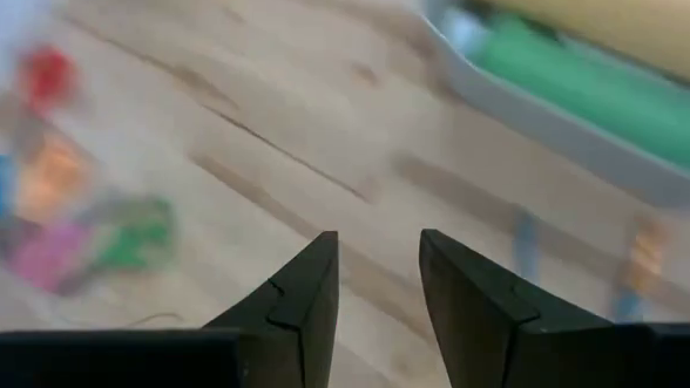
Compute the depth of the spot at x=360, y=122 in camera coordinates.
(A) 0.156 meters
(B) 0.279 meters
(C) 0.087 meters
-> (B)
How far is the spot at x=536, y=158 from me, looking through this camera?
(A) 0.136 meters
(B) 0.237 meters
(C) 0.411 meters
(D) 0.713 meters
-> (B)
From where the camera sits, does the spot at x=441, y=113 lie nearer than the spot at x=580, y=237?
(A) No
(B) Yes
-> (A)
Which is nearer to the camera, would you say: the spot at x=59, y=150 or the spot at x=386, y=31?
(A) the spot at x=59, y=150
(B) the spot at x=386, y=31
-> (B)
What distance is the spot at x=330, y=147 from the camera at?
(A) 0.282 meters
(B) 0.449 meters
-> (A)
